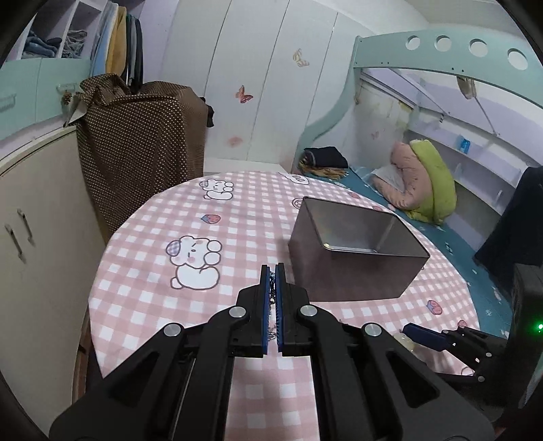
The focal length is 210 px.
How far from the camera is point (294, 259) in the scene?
227 mm

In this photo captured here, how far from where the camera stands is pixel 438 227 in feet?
4.007

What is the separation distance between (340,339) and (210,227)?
227 mm

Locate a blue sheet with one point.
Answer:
(458,244)

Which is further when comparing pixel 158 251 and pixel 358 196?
pixel 358 196

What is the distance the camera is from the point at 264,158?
5.178 feet

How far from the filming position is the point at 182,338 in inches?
2.40

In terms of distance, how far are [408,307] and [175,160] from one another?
77.5 centimetres

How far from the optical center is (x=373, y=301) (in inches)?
8.07

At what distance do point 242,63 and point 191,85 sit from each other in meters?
0.374

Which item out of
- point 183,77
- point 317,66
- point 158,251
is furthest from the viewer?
point 317,66

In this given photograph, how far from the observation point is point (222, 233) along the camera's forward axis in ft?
0.846

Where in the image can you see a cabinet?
(37, 221)

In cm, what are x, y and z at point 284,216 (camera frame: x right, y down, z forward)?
(2.0, -0.3, 32.4)

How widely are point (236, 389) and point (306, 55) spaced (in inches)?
67.51

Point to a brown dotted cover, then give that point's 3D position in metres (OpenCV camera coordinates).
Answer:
(136,142), at (-0.491, -0.272, 0.604)

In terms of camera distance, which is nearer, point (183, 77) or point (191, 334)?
point (191, 334)

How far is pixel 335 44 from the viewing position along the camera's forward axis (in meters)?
1.141

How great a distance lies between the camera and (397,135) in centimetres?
170.5

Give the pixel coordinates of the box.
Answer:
(353,251)

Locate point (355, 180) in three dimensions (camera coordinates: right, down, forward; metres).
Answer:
(0.679, -0.306, 1.580)
